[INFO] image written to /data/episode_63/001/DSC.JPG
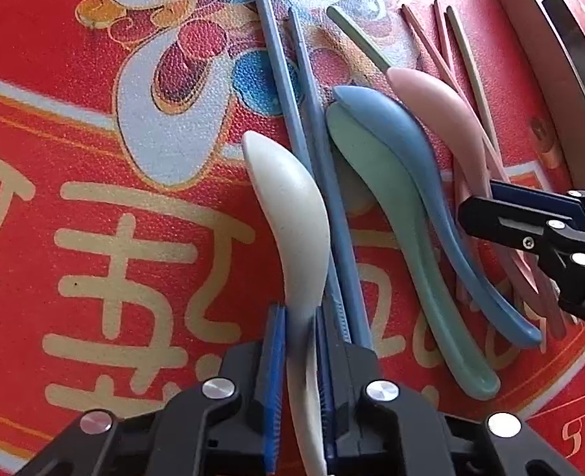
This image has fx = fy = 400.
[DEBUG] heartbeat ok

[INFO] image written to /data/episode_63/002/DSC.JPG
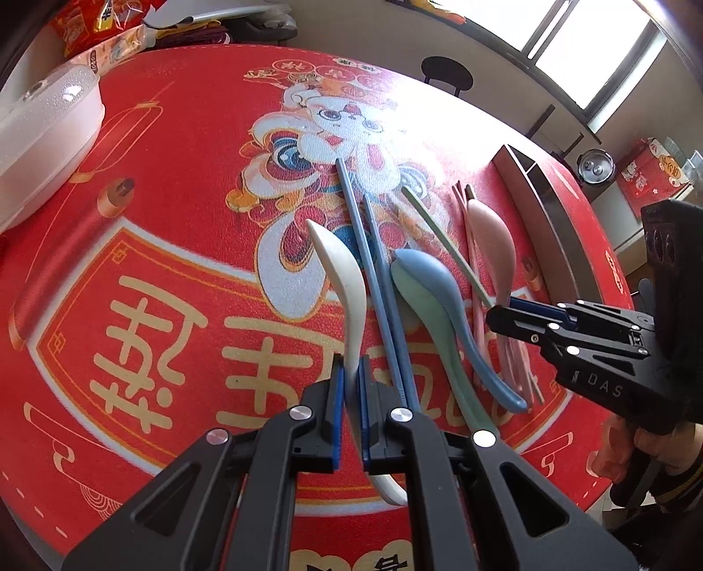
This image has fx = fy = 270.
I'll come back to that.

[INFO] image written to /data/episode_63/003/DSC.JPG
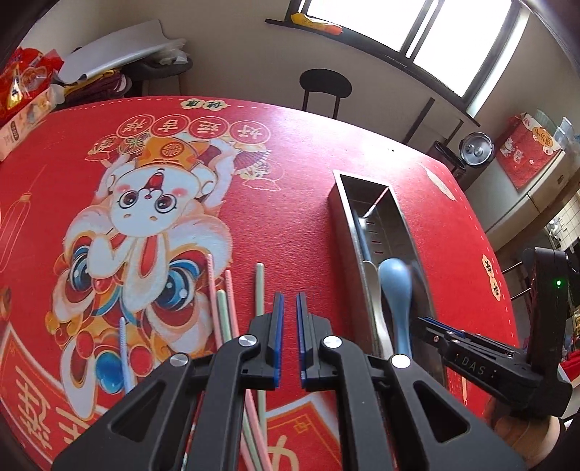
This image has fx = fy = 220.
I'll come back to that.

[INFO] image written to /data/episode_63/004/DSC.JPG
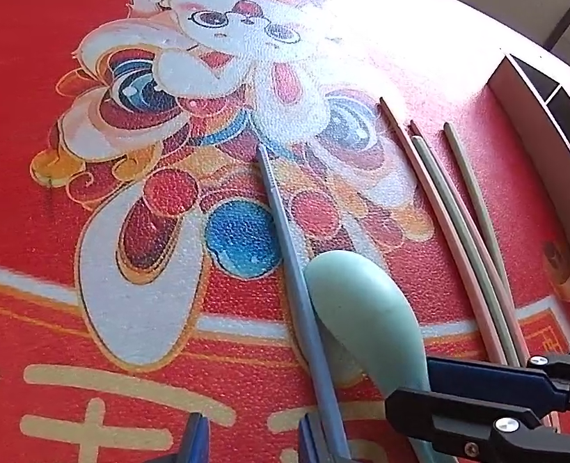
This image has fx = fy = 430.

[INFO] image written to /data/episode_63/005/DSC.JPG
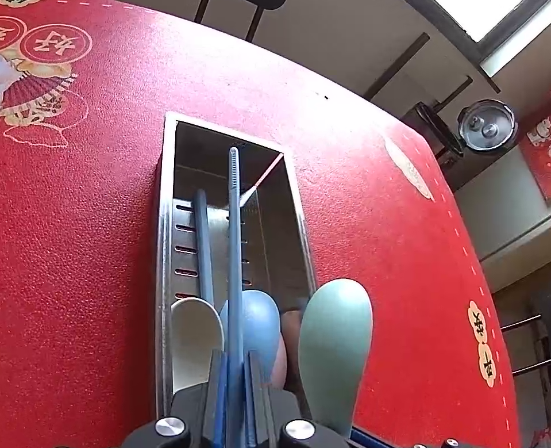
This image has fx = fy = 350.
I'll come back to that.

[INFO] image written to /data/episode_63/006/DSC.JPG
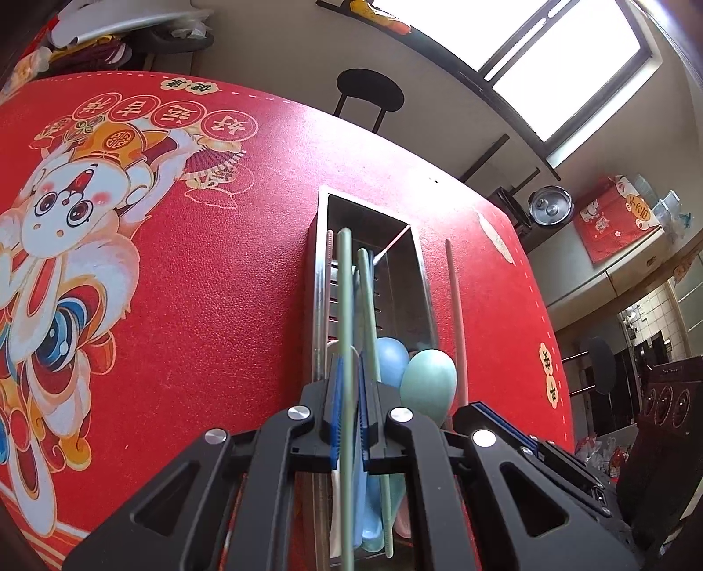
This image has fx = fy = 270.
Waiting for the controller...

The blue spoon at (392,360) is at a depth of 17.9 centimetres.
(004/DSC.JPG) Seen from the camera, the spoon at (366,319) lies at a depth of 15.0 centimetres.
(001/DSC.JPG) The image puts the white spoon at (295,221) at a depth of 11.8 centimetres.
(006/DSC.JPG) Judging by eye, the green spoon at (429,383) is 15.8 centimetres from the camera.
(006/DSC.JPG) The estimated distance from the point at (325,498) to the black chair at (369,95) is 95.3 centimetres.
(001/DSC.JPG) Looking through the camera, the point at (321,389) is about 9.0 centimetres away.
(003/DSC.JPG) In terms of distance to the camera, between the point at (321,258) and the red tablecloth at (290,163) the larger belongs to the red tablecloth at (290,163).
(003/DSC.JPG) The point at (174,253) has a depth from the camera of 20.3 centimetres.
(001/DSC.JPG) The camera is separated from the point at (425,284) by 16.2 centimetres.
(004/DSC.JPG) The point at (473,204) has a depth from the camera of 24.1 centimetres.
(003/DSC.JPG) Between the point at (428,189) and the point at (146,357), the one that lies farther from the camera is the point at (428,189).
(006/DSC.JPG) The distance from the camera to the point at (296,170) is 26.9 centimetres.
